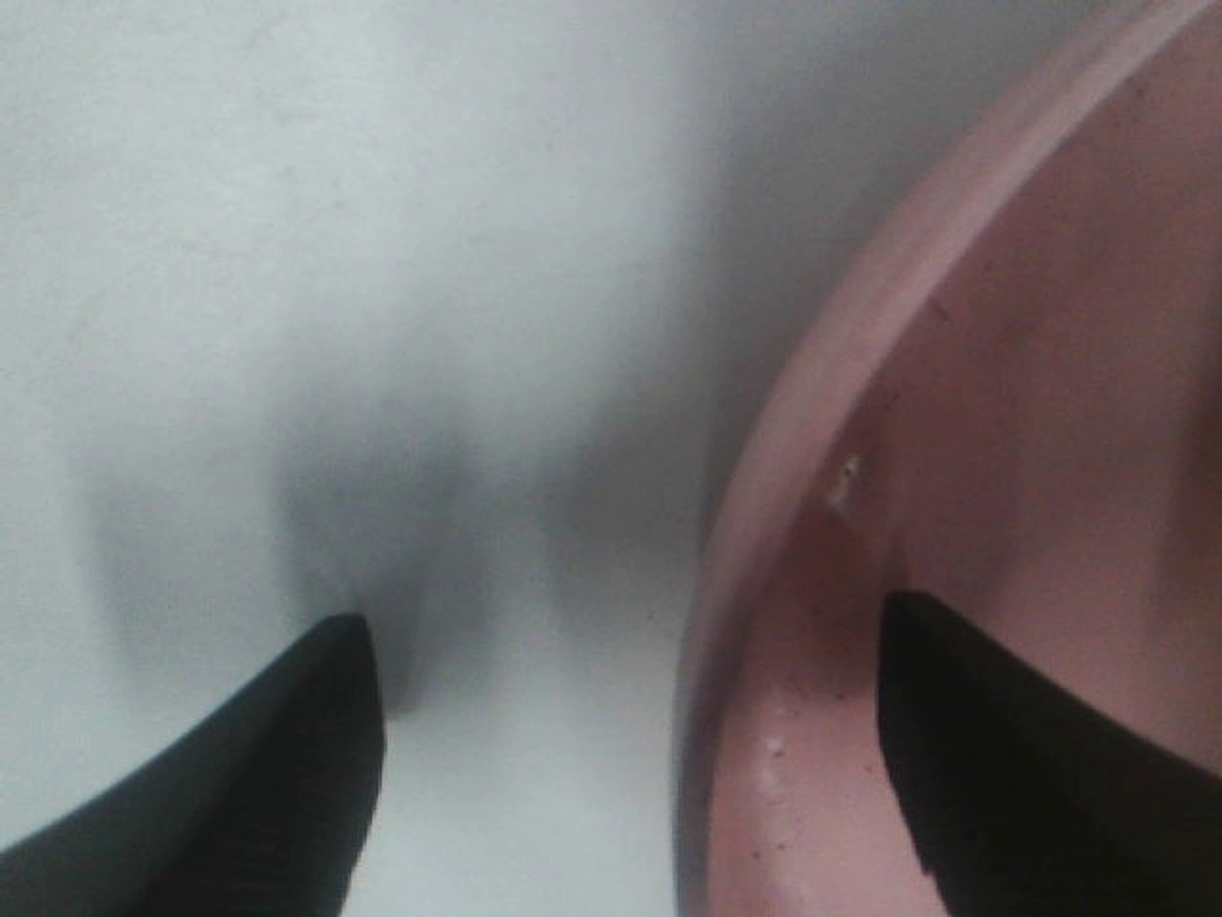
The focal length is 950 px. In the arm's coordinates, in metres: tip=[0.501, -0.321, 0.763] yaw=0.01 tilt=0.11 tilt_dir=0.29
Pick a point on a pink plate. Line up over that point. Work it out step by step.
Pink plate: pixel (774, 457)
Spot straight below the gripper: (610, 655)
Offset right in the picture ≈ 0.020 m
Offset up in the picture ≈ 0.027 m
Picture right, in the arm's axes = (cos(yaw), sin(yaw)) = (cos(0.01), sin(0.01)) = (1.000, 0.010)
Picture up, in the arm's axes = (-sin(yaw), cos(yaw)) = (-0.010, 1.000)
Move = offset right × picture right + offset up × picture up = 0.020 × (1.000, 0.010) + 0.027 × (-0.010, 1.000) = (0.020, 0.027) m
Target = tip + move = (0.501, -0.321) + (0.020, 0.027) = (0.521, -0.294) m
Distance to move = √(0.020² + 0.027²) = 0.034 m
Lined up already (within 0.02 m)? 0.034 ≥ 0.02, so no
